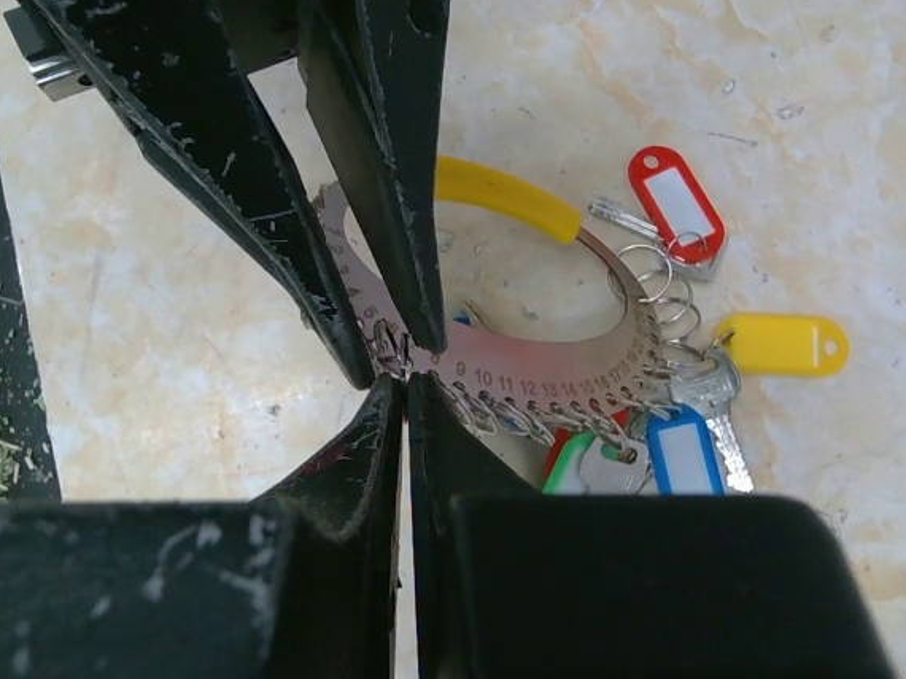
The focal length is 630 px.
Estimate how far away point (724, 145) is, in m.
0.242
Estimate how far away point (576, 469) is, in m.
0.207
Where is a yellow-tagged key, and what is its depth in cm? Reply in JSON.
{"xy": [771, 344], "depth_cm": 22.5}
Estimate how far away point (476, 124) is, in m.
0.247
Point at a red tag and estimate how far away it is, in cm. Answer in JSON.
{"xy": [673, 197], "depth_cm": 23.6}
